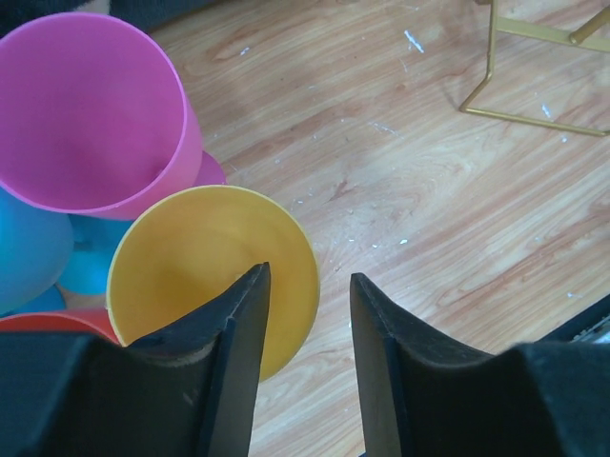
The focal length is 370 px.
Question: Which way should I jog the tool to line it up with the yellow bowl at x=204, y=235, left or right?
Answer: left

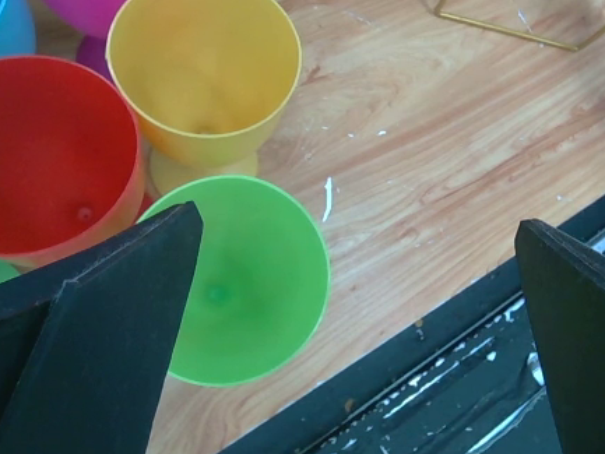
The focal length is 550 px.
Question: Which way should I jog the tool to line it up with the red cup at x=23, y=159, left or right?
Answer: left

